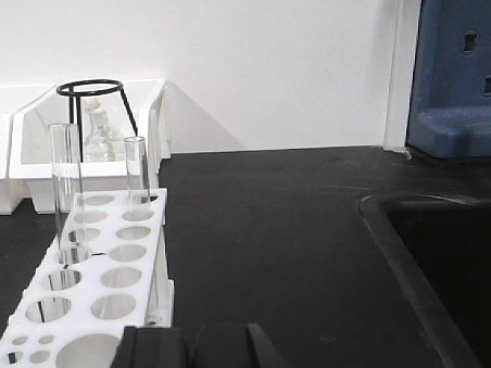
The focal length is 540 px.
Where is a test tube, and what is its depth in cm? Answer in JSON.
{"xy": [70, 208], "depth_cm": 31.2}
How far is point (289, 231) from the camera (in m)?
0.561
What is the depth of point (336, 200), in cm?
62.4
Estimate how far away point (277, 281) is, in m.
0.474
